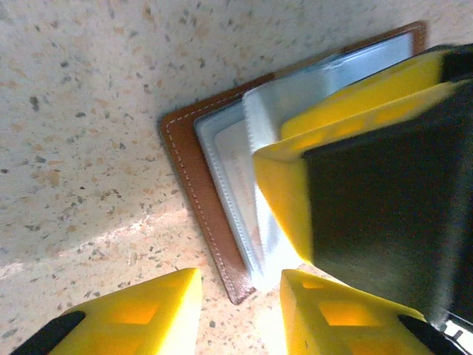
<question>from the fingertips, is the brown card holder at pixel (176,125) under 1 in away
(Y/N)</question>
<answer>N</answer>
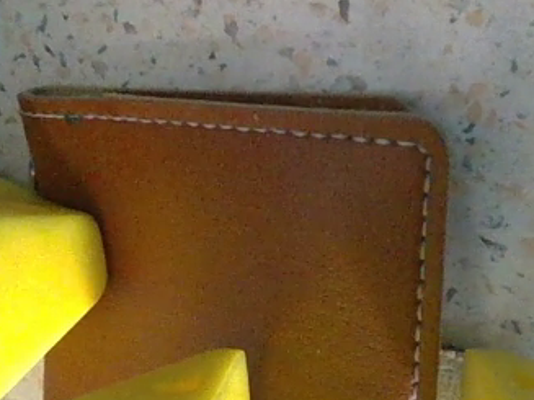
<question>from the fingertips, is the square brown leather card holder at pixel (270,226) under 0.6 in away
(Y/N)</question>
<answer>N</answer>
